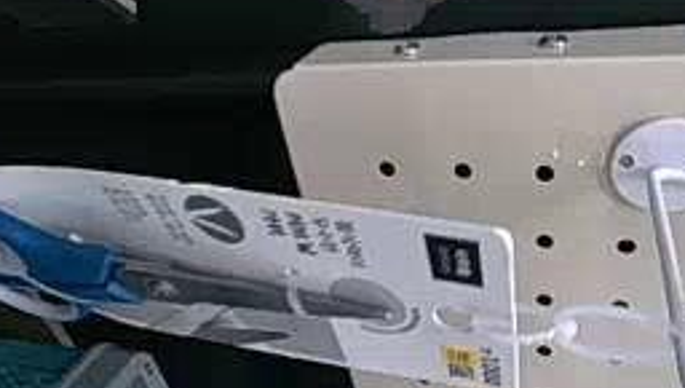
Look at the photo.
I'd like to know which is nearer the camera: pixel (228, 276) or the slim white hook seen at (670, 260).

the slim white hook seen at (670, 260)

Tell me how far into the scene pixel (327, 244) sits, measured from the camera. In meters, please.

about 0.136 meters

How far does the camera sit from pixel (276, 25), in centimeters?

about 24.1 centimeters

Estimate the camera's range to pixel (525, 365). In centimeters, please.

about 24.6 centimeters

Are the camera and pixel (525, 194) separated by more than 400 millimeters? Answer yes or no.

no

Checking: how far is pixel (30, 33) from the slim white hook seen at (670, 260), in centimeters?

about 29.4 centimeters

